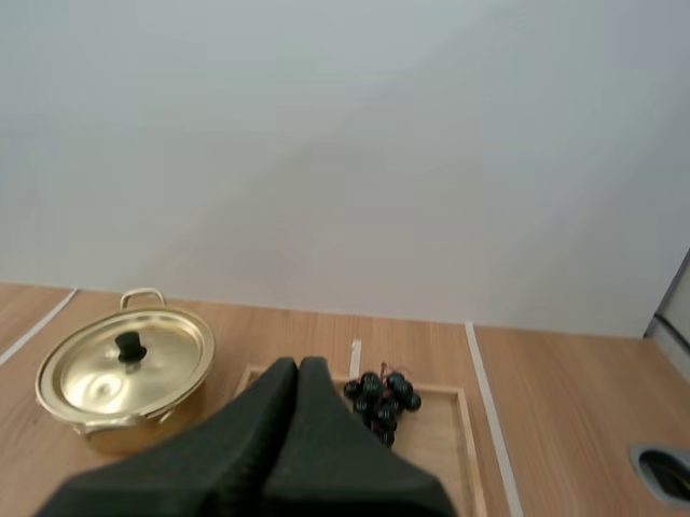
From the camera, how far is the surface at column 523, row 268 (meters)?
It's roughly 0.57 m from the lens.
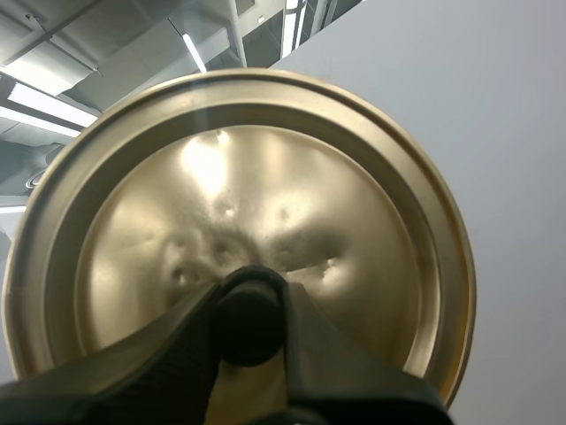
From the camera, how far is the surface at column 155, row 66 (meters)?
It's roughly 2.32 m from the lens.
